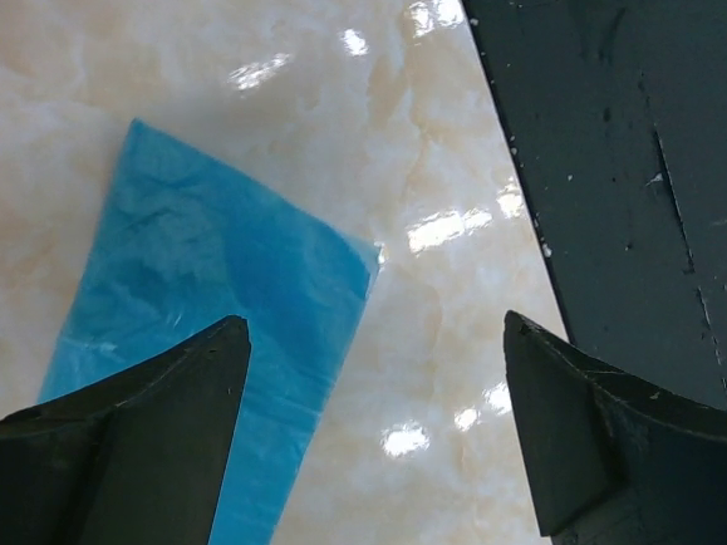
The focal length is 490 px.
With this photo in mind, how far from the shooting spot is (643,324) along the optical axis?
0.222 m

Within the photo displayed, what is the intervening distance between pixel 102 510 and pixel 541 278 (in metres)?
0.191

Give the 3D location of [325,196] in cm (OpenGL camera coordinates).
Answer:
(-1.6, 3.2, -20.6)

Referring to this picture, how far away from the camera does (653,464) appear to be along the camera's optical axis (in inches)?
2.65

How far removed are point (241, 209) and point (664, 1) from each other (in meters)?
0.197

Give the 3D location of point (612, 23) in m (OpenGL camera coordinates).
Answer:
(0.104, 0.105, -0.200)

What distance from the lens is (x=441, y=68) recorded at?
20.2cm

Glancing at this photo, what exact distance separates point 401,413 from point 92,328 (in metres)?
0.138

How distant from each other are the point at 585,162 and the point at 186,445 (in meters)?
0.190

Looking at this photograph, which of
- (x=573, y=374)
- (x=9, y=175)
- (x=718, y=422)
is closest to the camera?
(x=718, y=422)

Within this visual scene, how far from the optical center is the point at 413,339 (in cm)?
21.8

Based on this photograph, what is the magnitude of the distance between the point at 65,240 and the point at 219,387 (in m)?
0.124

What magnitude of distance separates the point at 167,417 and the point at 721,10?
0.844ft

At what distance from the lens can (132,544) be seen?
0.083 meters

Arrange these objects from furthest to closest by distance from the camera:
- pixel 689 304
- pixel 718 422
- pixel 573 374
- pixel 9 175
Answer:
pixel 689 304, pixel 9 175, pixel 573 374, pixel 718 422

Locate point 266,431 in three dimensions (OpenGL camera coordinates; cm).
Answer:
(-4.3, -7.0, -21.9)

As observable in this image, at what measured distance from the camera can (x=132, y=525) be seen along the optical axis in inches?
3.19

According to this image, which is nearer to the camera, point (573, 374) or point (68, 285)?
point (573, 374)

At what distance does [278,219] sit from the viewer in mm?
206

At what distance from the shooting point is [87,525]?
70 millimetres

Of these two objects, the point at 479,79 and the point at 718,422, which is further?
the point at 479,79

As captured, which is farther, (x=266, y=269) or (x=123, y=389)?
(x=266, y=269)

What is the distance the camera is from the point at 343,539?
0.229 m
